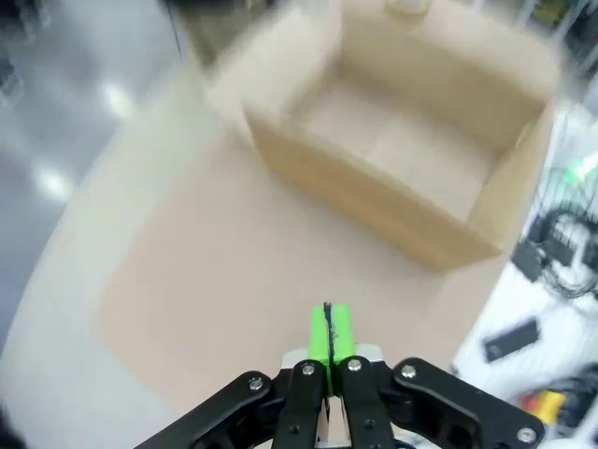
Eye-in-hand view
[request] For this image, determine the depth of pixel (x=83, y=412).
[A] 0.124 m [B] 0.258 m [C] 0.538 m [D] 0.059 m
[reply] [C] 0.538 m
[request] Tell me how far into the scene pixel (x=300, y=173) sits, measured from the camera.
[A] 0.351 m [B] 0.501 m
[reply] [B] 0.501 m
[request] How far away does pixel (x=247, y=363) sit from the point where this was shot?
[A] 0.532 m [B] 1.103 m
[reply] [A] 0.532 m
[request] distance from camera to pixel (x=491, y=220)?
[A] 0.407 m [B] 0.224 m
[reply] [A] 0.407 m
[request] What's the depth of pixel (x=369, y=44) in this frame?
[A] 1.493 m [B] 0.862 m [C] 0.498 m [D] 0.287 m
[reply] [C] 0.498 m
